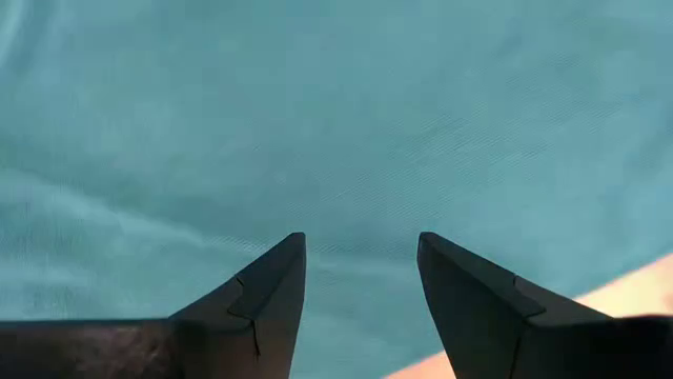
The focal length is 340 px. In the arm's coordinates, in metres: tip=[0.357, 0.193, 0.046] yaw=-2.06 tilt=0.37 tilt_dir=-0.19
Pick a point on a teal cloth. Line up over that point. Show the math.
Teal cloth: at (221, 124)
Going straight down, the gripper lands at: (370, 229)
Error right in the picture ≈ -0.072 m
Error up in the picture ≈ 0.050 m
Picture right, in the arm's axes = (cos(yaw), sin(yaw)) = (cos(-2.06), sin(-2.06)) = (-0.470, -0.883)
Picture up, in the arm's axes = (-sin(yaw), cos(yaw)) = (0.883, -0.470)
Move = error right × picture right + error up × picture up = -0.072 × (-0.470, -0.883) + 0.050 × (0.883, -0.470) = (0.078, 0.040) m
Target = tip + move = (0.357, 0.193) + (0.078, 0.040) = (0.435, 0.233) m
Length of the move = √(0.078² + 0.040²) = 0.088 m
Lined up to begin with (within 0.02 m)? 0.088 ≥ 0.02, so no
